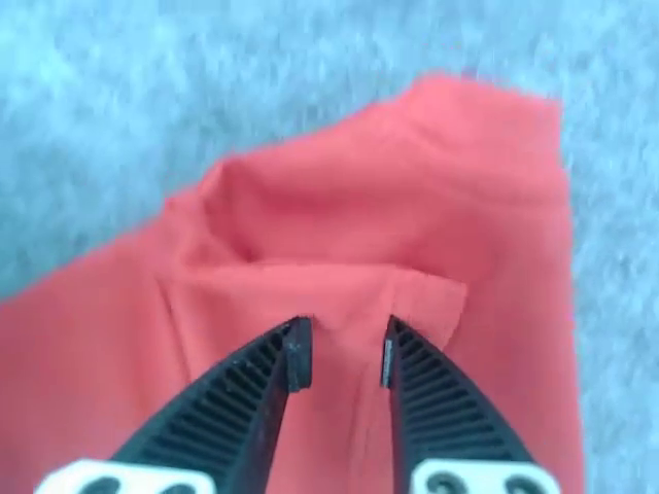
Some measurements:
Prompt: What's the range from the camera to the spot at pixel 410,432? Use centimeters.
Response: approximately 8.7 cm

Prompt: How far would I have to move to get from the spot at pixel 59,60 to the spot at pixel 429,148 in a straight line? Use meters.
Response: approximately 0.107 m

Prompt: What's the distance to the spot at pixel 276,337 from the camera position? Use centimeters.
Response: approximately 12.1 cm

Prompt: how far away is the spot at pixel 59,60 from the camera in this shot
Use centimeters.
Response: approximately 13.0 cm

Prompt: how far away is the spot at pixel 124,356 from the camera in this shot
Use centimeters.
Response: approximately 13.7 cm

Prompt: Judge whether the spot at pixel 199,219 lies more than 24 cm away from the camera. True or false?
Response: false

